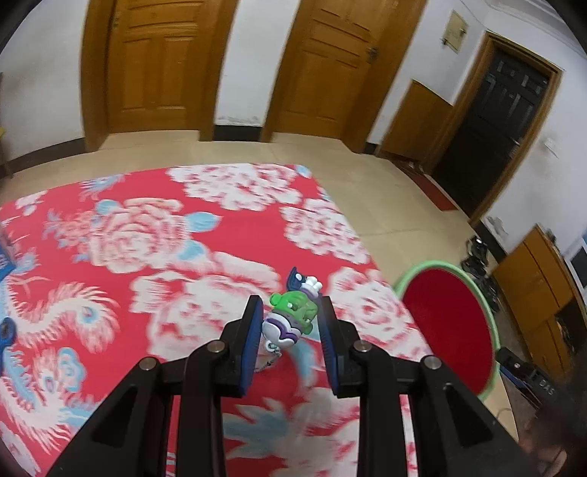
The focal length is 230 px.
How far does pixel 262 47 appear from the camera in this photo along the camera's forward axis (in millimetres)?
1081

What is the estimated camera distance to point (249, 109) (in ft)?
4.635

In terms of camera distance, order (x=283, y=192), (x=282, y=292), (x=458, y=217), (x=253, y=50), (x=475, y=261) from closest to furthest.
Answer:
(x=282, y=292)
(x=283, y=192)
(x=253, y=50)
(x=475, y=261)
(x=458, y=217)

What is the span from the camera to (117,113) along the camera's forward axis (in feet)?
3.898

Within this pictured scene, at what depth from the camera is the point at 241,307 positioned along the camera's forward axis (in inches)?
7.34

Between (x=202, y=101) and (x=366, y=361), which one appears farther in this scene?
(x=202, y=101)

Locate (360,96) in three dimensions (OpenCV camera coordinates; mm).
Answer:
(609, -1287, 1765)

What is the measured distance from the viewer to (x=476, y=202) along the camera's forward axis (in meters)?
1.850

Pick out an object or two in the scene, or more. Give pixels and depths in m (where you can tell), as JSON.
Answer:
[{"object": "red floral tablecloth", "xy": [144, 257], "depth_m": 0.189}, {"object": "blue fidget spinner", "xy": [0, 341]}, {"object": "blue milk carton", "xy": [0, 257]}]

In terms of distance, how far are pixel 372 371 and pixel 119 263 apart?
0.729 ft

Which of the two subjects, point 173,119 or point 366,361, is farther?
point 173,119

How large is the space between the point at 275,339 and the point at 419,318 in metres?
0.427

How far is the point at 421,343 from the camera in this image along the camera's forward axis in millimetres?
200

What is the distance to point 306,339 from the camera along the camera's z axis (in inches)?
7.06

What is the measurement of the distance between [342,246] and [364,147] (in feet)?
6.666

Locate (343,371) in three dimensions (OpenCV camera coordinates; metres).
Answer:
(0.017, 0.045, 0.069)

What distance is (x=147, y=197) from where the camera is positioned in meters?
0.241

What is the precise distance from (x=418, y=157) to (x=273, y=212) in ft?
8.479
